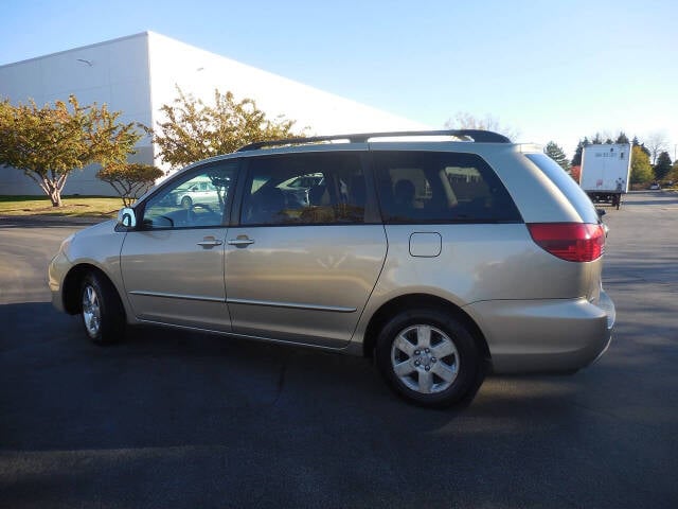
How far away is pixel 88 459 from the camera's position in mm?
2898

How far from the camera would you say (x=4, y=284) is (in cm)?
795

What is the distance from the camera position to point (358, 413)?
3.47m

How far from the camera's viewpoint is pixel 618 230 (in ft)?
52.7

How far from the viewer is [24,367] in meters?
4.32

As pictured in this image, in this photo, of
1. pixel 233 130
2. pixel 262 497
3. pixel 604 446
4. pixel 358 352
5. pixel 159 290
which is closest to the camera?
pixel 262 497

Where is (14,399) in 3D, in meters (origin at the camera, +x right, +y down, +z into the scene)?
(-2.32, 1.03, 3.67)

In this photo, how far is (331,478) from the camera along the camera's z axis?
106 inches

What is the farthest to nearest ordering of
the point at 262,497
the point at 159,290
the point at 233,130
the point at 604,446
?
the point at 233,130, the point at 159,290, the point at 604,446, the point at 262,497

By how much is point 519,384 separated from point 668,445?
1.09 metres

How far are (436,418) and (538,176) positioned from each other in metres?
1.72

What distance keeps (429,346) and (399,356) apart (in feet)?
0.80

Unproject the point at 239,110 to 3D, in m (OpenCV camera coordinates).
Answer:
(-4.46, -6.46, 23.09)

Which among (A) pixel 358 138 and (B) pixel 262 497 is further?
(A) pixel 358 138

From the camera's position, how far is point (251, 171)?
4.12m

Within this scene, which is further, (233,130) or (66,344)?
(233,130)

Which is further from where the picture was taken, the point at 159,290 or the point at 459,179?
the point at 159,290

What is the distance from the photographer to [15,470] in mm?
2797

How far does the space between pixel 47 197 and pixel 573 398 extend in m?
40.4

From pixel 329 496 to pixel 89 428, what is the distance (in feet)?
5.53

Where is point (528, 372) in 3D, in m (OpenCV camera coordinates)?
(1.24, 0.77, 3.36)

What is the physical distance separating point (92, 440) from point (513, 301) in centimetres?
272

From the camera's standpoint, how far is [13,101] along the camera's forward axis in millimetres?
40969
